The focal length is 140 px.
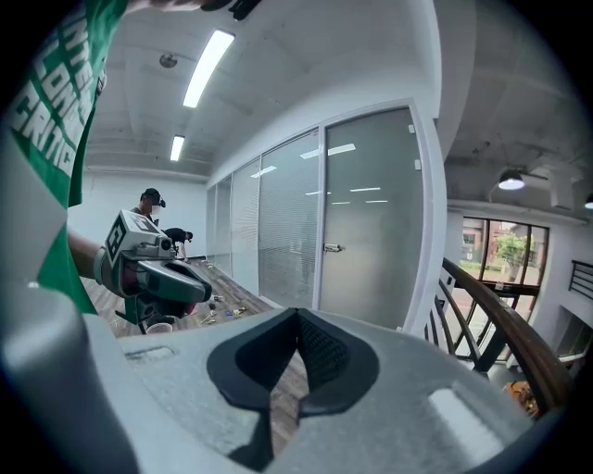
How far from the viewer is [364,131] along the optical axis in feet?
3.604

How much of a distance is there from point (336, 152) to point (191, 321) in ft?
8.745

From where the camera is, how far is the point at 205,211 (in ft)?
13.879

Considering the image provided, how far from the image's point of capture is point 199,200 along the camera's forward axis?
4.057 metres

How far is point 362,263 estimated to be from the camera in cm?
119.5

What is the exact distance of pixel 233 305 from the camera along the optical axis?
1957 millimetres

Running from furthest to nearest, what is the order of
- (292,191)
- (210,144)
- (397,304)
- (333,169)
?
(210,144), (292,191), (333,169), (397,304)

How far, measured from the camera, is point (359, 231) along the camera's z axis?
121.6 cm

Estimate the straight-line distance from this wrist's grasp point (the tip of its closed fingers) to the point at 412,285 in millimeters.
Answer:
1273

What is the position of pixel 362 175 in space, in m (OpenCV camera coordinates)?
(0.590, -0.550, 1.160)

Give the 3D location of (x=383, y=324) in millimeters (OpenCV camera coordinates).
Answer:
(782, 818, 1051)

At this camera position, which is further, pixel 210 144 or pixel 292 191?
pixel 210 144

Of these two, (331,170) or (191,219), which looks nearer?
(331,170)

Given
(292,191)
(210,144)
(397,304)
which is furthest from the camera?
(210,144)

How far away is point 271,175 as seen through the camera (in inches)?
75.62

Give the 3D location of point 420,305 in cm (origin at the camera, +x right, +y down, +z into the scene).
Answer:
(94.5, 53.8, 81.9)

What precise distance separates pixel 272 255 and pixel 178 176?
13.939ft

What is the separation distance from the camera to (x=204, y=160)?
12.232 feet

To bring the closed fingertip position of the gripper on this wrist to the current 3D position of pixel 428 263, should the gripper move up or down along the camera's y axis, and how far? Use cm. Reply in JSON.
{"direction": "down", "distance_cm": 15.2}

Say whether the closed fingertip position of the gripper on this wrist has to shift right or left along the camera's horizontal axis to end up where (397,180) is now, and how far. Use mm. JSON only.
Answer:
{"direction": "right", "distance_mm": 827}

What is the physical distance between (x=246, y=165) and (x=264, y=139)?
0.604 m

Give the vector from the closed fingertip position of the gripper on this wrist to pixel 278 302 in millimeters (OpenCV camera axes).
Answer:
(-281, 931, 1844)

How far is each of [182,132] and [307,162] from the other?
3.740 meters

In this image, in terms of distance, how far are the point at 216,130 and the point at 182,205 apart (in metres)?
2.494

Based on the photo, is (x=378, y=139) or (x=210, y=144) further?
(x=210, y=144)

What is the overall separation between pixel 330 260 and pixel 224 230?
8.843ft

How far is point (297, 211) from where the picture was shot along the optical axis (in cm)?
163.9
